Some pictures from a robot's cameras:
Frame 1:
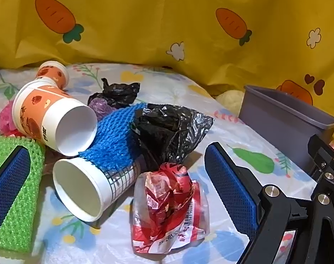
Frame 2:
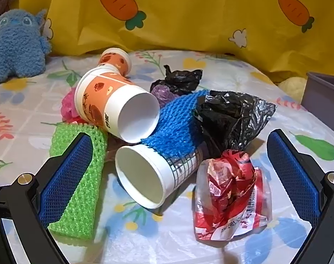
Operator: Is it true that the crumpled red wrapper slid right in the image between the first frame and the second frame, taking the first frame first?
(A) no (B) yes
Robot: B
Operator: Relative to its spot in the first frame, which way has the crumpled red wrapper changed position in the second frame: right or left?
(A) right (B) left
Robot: A
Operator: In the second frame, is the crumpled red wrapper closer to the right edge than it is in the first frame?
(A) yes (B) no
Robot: A
